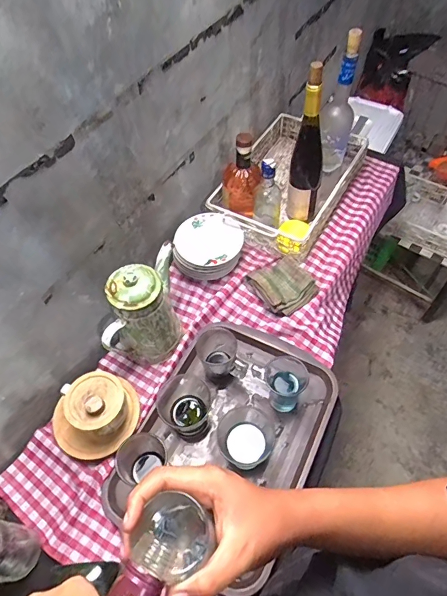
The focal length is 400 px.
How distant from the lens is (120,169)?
675 millimetres

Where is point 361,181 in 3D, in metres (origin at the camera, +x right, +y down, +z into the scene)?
(0.364, -0.309, 1.053)

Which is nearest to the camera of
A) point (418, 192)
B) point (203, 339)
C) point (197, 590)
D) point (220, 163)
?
point (197, 590)

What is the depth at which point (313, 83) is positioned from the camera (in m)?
0.71

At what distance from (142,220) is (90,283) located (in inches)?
6.29

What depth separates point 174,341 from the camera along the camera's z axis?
0.81 m

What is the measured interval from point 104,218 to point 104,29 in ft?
0.91

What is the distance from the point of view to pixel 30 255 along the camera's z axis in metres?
0.58

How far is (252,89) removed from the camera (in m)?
0.95

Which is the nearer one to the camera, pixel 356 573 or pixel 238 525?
pixel 238 525

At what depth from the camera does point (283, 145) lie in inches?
45.58

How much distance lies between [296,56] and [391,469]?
1358 mm

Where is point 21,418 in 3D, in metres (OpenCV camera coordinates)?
(-0.362, 0.215, 0.713)

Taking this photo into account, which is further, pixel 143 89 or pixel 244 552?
pixel 143 89

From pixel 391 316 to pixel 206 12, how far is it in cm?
140.3

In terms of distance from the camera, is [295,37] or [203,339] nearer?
[203,339]

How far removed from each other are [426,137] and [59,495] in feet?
5.64

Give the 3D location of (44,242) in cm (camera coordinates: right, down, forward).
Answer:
(-26.7, -8.2, 59.2)

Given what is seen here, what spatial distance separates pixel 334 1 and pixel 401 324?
1.20 m

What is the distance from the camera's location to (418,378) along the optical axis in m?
1.56

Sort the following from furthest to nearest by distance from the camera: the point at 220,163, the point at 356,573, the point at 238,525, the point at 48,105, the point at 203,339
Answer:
the point at 220,163 > the point at 203,339 > the point at 48,105 > the point at 356,573 > the point at 238,525

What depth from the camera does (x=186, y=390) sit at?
81.1 centimetres

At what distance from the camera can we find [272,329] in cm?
83.7
